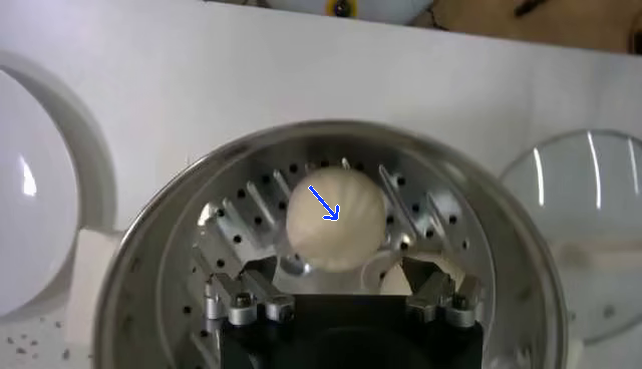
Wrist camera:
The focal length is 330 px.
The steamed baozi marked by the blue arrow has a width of 72 millimetres.
